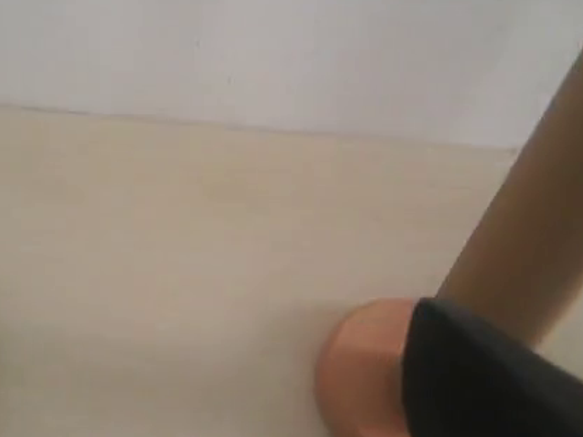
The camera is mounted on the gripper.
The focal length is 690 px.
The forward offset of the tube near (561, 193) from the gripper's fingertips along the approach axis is 165 mm.
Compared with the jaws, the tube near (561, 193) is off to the right.
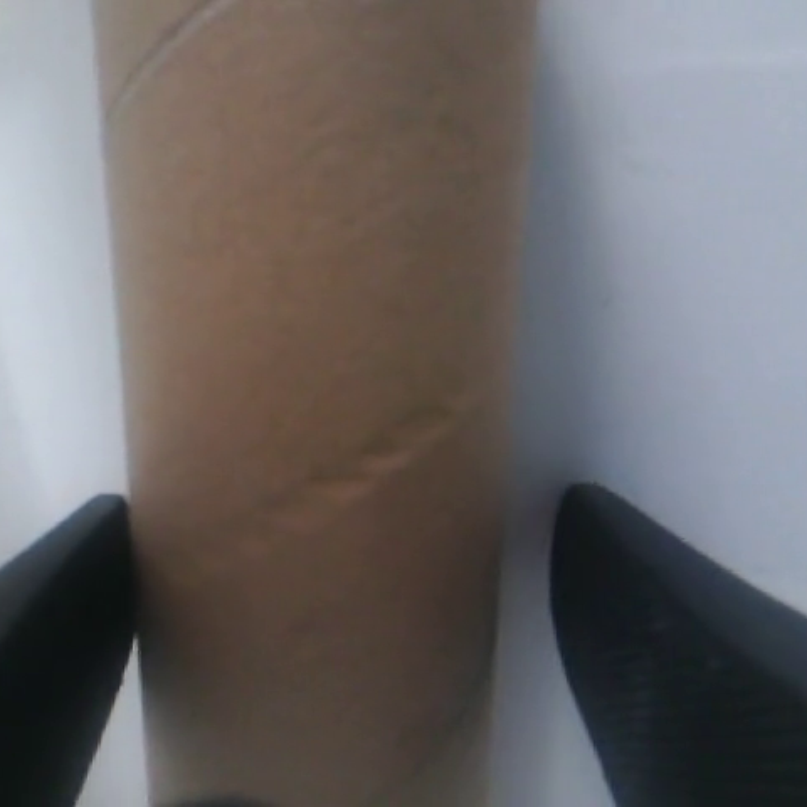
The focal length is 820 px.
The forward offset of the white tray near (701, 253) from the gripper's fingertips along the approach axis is 12 mm.
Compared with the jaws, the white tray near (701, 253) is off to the right.
